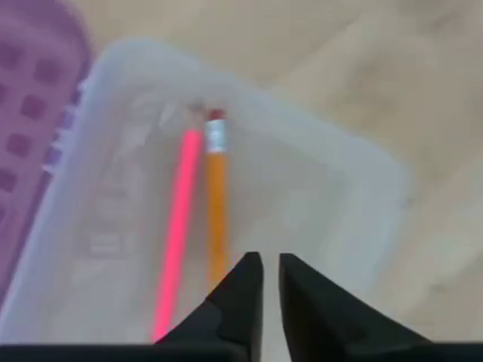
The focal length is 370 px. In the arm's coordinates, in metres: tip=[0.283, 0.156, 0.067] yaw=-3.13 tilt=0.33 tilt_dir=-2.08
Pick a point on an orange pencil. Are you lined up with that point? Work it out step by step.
Orange pencil: at (216, 139)
Going straight down, the gripper lands at: (235, 237)
Error right in the image ~ -0.009 m
Error up in the image ~ 0.046 m
Image right, in the arm's axes = (cos(yaw), sin(yaw)) = (cos(-3.13), sin(-3.13)) = (-1.000, -0.012)
Image up, in the arm's axes = (-sin(yaw), cos(yaw)) = (0.012, -1.000)
Move = error right * image right + error up * image up = -0.009 * (-1.000, -0.012) + 0.046 * (0.012, -1.000) = (0.010, -0.046) m
Target = tip + move = (0.283, 0.156) + (0.010, -0.046) = (0.293, 0.110) m
Distance to move = sqrt(0.010**2 + (-0.046)**2) = 0.047 m
Lined up (within 0.02 m)? 0.047 >= 0.02, so no
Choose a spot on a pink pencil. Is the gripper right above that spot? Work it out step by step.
Pink pencil: at (175, 241)
Going straight down, the gripper lands at: (235, 237)
Error right in the image ~ -0.028 m
Error up in the image ~ -0.001 m
Image right, in the arm's axes = (cos(yaw), sin(yaw)) = (cos(-3.13), sin(-3.13)) = (-1.000, -0.012)
Image up, in the arm's axes = (-sin(yaw), cos(yaw)) = (0.012, -1.000)
Move = error right * image right + error up * image up = -0.028 * (-1.000, -0.012) + (-0.001) * (0.012, -1.000) = (0.028, 0.001) m
Target = tip + move = (0.283, 0.156) + (0.028, 0.001) = (0.311, 0.157) m
Distance to move = sqrt(0.028**2 + 0.001**2) = 0.028 m
Lined up (within 0.02 m)? 0.028 >= 0.02, so no
